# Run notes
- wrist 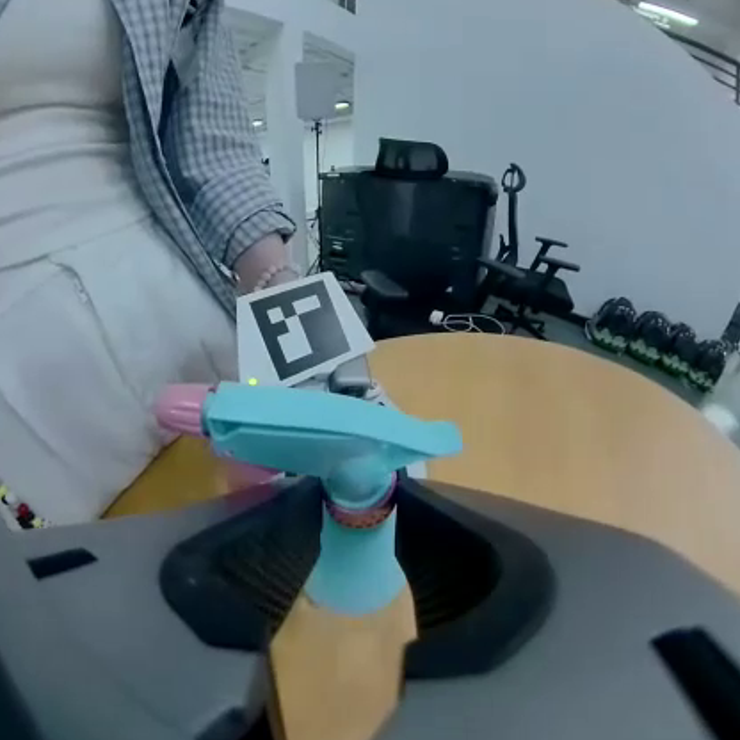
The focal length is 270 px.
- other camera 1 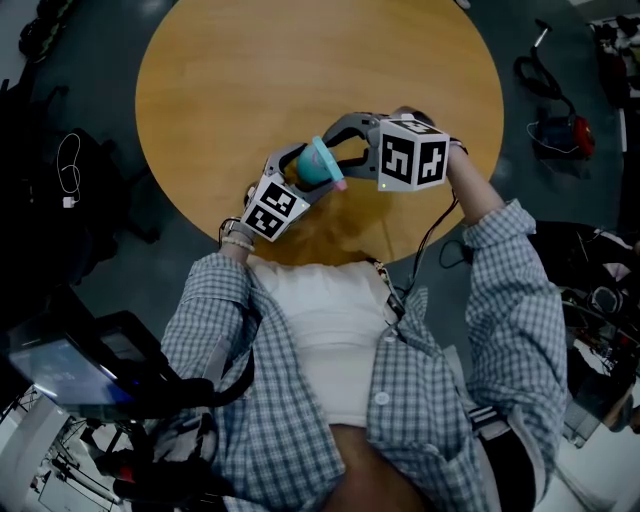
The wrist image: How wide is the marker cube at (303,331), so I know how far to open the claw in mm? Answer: Somewhere near 80 mm.
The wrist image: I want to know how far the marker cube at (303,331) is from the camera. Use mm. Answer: Its depth is about 163 mm.
